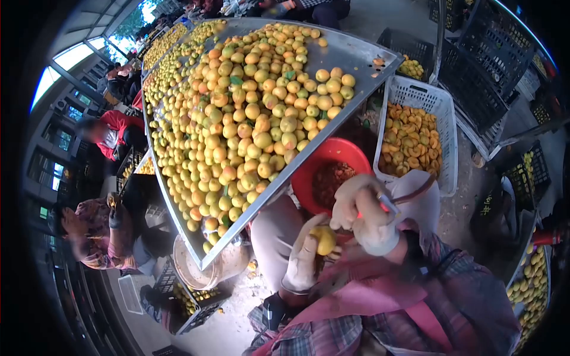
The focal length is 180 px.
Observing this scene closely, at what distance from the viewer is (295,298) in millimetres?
289

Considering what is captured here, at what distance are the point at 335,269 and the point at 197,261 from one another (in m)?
0.43

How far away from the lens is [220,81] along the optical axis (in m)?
0.51

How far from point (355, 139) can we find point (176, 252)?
105.8 cm

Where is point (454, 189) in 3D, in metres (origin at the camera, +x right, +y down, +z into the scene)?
(0.579, 0.037, 0.496)

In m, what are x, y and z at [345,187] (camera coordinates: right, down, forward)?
(0.055, 0.009, 0.213)

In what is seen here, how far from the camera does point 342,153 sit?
0.74 m

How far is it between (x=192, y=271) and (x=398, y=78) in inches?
54.22

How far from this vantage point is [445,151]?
61.0cm

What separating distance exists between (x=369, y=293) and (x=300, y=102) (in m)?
0.54

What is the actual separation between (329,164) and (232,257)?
0.63 m

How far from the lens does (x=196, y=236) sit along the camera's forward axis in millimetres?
539

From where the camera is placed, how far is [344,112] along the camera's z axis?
48.8cm

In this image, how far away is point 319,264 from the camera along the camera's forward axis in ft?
1.07

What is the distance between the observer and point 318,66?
0.64 m

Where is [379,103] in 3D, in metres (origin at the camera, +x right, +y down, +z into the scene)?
(0.456, -0.439, 0.914)

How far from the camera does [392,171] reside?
2.313 ft

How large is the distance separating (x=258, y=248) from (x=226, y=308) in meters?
0.82
